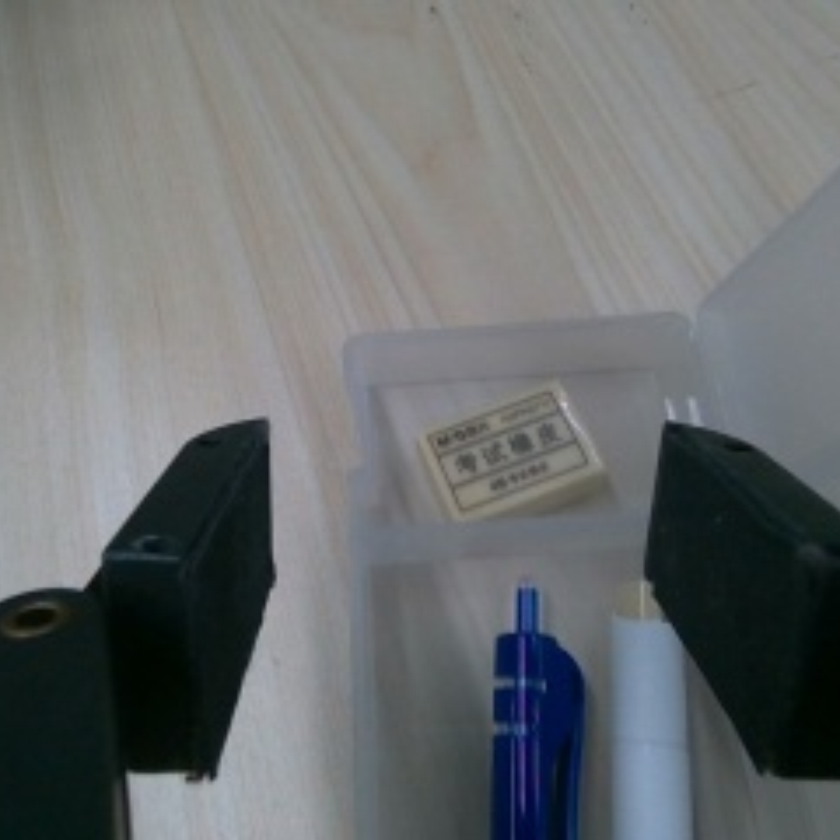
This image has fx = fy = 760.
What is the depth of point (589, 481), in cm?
15.0
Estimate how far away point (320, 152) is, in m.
0.207
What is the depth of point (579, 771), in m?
0.131
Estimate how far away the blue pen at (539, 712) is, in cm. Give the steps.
True size ≈ 1.6 cm
Endpoints: (495, 712), (582, 712)
Apparent size = 582 − 495 = 87 px
Distance from the camera = focal length × true size / apparent size = 760 × 1.6 / 87 = 14.0 cm
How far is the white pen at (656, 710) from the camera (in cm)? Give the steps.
True size ≈ 1.2 cm
Endpoints: (614, 710), (684, 710)
Apparent size = 684 − 614 = 70 px
Distance from the camera = focal length × true size / apparent size = 760 × 1.2 / 70 = 13.0 cm
